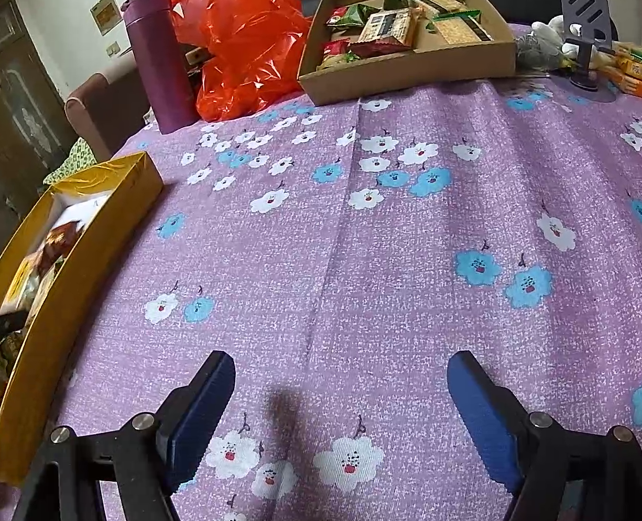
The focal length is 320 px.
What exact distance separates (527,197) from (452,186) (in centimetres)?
4.5

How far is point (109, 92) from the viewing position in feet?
3.28

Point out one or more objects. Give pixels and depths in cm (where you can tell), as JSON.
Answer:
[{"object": "purple flowered cloth", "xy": [436, 249], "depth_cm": 15.3}, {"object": "cardboard tray", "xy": [410, 71], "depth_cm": 23.8}, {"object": "yellow box", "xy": [69, 307], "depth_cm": 18.4}, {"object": "red plastic bag", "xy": [247, 45], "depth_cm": 30.6}, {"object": "purple bottle", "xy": [163, 61], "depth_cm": 32.4}, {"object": "grey phone stand", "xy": [585, 24]}]

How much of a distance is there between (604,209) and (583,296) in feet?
0.20

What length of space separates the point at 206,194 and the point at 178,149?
12.7 centimetres

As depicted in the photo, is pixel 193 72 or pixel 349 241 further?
pixel 193 72

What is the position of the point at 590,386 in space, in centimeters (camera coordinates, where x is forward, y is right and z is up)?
(8.7, 10.6, -5.0)

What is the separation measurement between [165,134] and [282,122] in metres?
0.21

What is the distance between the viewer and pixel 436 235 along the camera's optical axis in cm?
15.8

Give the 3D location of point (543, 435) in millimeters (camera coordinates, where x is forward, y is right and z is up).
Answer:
(58, 56, -44)

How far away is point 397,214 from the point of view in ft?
0.58

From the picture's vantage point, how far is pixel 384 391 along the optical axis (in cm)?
11.8

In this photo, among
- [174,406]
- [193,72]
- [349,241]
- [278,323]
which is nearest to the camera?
[174,406]

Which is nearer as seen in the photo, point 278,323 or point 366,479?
point 366,479

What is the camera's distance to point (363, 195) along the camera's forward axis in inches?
7.60

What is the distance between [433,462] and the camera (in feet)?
0.31

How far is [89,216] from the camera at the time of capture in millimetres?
301

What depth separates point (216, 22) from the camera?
285 mm
